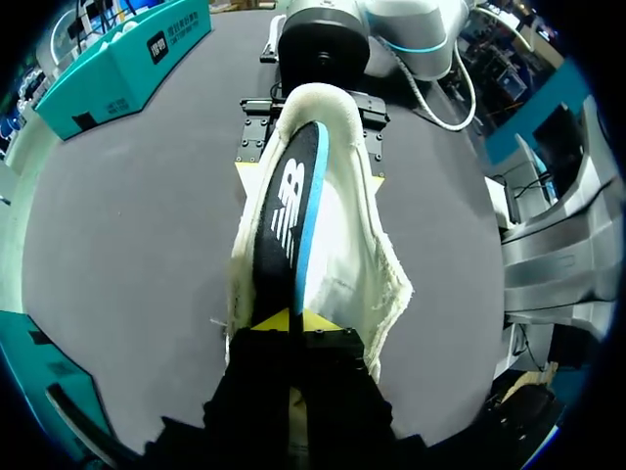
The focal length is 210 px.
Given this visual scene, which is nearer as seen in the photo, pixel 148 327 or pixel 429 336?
pixel 148 327

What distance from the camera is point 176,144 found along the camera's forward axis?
0.20 meters

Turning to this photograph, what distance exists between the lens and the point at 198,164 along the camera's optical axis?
7.82 inches

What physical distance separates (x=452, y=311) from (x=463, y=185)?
194mm

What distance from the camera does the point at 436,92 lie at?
0.33 metres

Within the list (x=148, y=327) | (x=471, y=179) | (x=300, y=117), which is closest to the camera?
(x=300, y=117)

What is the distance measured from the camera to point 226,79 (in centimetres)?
24.2

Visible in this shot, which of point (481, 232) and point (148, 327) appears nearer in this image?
point (148, 327)

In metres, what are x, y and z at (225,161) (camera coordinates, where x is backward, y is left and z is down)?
(-0.204, 0.087, -0.079)

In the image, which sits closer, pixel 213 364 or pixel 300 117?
pixel 300 117

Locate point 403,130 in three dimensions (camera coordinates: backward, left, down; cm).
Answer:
(-25.7, -14.6, -15.4)

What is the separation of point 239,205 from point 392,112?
0.27 meters

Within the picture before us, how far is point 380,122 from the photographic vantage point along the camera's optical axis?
151 mm

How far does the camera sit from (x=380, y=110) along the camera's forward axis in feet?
0.48

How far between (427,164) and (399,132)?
0.204ft

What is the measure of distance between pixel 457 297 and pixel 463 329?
0.05 meters

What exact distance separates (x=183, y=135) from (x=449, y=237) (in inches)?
14.26

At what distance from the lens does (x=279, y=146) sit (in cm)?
11.7

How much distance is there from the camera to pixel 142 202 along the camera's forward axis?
178 mm

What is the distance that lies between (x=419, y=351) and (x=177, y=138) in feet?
1.25

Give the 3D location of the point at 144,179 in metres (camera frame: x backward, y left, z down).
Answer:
(-0.185, 0.191, -0.065)

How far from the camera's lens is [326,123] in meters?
0.11

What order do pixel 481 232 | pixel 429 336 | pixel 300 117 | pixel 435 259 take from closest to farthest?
pixel 300 117 < pixel 429 336 < pixel 435 259 < pixel 481 232
